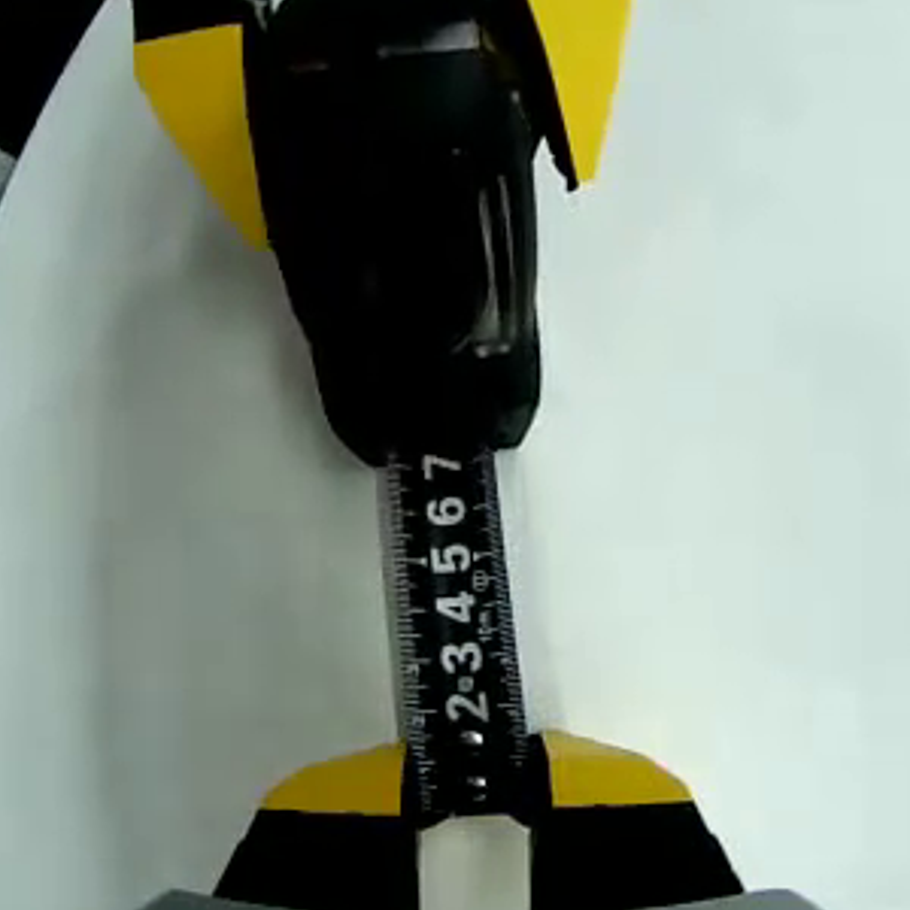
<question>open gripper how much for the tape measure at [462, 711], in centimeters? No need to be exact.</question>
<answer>around 2 cm</answer>
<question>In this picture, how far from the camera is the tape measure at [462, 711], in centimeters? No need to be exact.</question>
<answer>around 12 cm</answer>
